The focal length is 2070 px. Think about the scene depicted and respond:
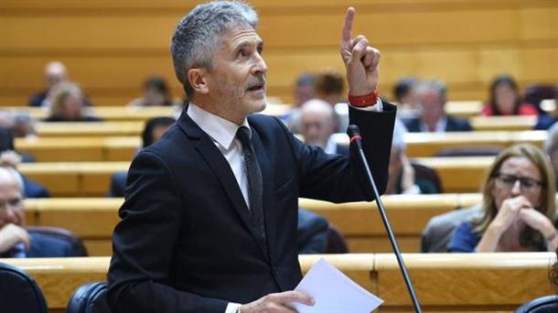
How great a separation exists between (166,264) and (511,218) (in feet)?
11.4

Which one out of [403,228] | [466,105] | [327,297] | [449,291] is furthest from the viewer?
[466,105]

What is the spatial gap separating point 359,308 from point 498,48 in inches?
725

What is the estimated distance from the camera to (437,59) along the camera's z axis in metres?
22.6

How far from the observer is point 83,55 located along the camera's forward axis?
76.0ft

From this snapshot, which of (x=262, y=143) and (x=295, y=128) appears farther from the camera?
(x=295, y=128)

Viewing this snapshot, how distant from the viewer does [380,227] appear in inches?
372

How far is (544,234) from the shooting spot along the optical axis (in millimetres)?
7426

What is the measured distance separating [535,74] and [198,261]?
60.2 ft

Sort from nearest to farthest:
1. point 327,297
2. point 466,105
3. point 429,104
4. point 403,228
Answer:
point 327,297 < point 403,228 < point 429,104 < point 466,105

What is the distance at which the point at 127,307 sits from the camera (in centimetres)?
418

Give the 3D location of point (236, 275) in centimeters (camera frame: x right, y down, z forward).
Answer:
(-9, 25, 432)

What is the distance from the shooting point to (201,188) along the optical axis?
430 centimetres

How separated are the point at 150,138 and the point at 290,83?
37.4 ft

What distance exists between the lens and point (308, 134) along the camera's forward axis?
12414 mm

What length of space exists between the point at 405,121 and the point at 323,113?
4240 mm

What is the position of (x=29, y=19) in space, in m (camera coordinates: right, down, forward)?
(-2.77, -1.52, 22.97)

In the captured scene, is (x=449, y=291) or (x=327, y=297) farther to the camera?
(x=449, y=291)

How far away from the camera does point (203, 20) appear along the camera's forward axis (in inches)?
169

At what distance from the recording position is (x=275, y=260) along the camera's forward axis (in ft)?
14.4

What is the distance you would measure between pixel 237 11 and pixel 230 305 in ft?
2.08

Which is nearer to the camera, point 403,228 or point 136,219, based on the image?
point 136,219

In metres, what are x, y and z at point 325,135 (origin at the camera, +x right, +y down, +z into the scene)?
(0.28, -0.12, 12.43)
